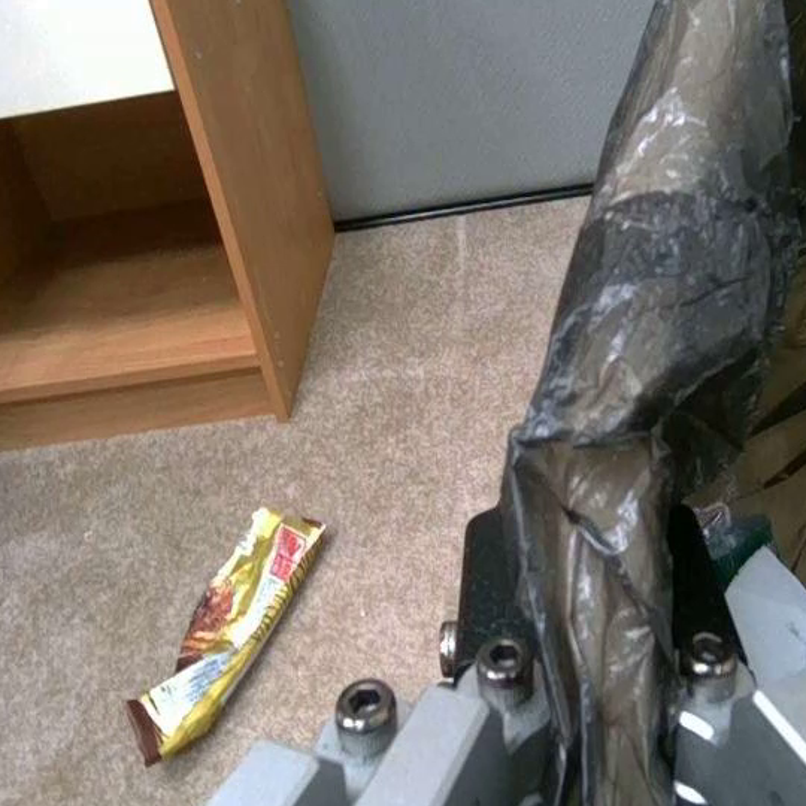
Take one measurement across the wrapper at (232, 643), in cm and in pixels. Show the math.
True size: about 5.5 cm
Endpoints: (193, 617), (254, 658)
Apparent size = sqrt((254 - 193)^2 + (658 - 617)^2) = 73 px
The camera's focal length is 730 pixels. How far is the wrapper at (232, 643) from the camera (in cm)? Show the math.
Depth = focal length * true size / apparent size = 730 * 5.5 / 73 = 55.0 cm
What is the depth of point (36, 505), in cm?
64.7
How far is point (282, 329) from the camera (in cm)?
68.4
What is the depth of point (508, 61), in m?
0.769
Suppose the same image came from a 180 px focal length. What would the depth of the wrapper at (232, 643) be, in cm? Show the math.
Depth = focal length * true size / apparent size = 180 * 5.5 / 73 = 13.6 cm
